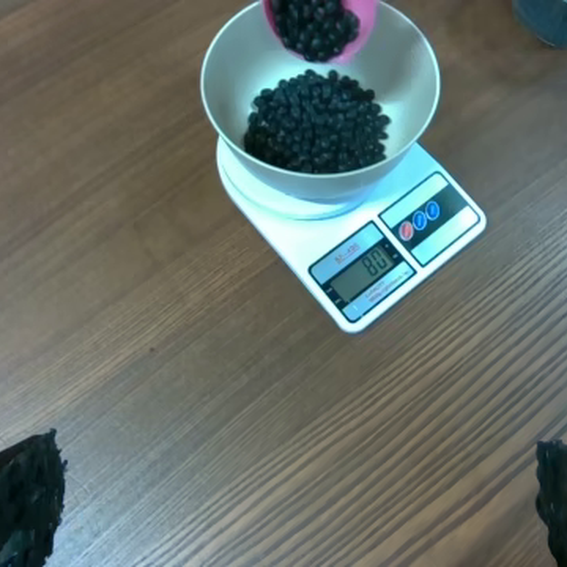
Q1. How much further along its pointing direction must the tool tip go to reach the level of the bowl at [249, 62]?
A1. 0.36m or so.

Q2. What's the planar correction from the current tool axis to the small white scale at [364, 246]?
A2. Move the gripper 0.04m to the right and 0.08m down.

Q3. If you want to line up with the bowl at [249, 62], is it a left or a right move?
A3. My answer: left.

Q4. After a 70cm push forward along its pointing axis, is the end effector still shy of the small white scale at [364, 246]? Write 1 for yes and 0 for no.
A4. 0

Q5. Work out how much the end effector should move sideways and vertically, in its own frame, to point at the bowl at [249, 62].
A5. The alignment correction needed for the bowl at [249, 62] in the gripper's own frame is 0.05m to the left and 0.05m up.

